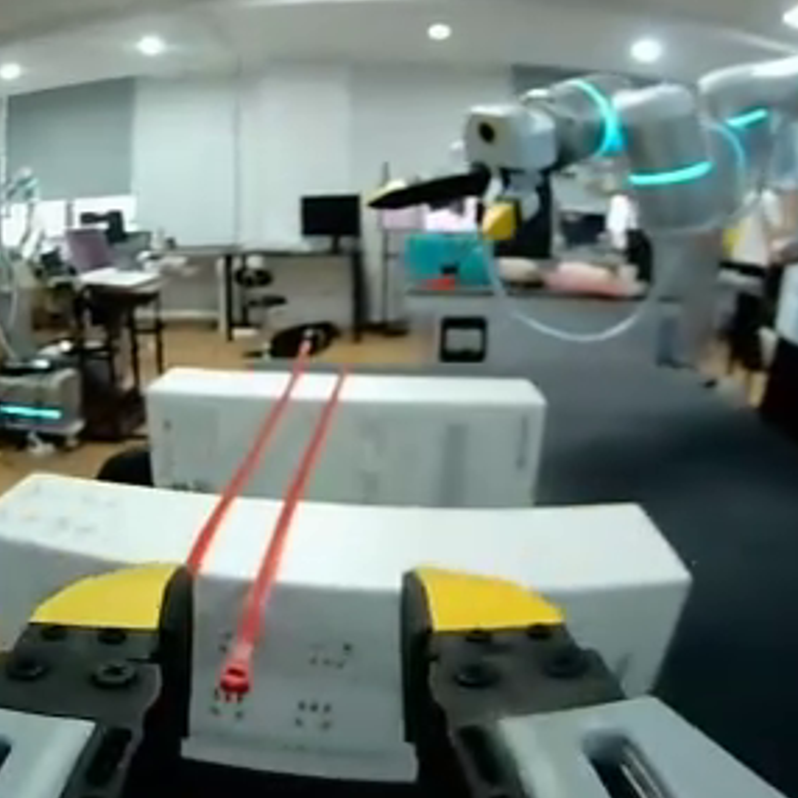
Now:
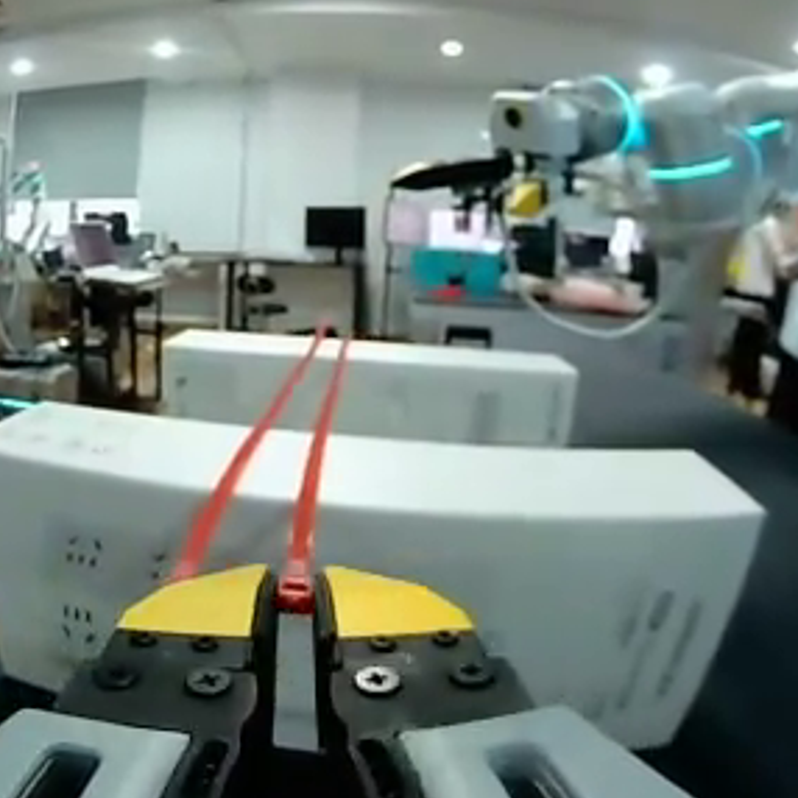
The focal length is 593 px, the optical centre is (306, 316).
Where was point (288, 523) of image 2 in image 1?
[247, 597]
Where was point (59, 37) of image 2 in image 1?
[46, 40]
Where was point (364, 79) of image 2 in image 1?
[353, 65]
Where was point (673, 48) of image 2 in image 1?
[662, 23]
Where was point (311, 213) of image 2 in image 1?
[305, 202]
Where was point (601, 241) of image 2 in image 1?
[597, 218]
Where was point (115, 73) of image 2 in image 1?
[104, 72]
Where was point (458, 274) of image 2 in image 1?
[452, 264]
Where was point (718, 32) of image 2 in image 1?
[706, 6]
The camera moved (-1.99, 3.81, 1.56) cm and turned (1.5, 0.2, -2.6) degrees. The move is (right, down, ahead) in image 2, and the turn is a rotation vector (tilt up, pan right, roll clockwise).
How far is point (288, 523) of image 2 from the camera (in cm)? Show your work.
In image 1: (247, 597)
Lens distortion: too large to triangulate
Depth by eye: about 16.5 cm
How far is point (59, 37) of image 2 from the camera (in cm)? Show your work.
In image 1: (46, 40)
Lens distortion: too large to triangulate
Depth by eye: about 385.7 cm
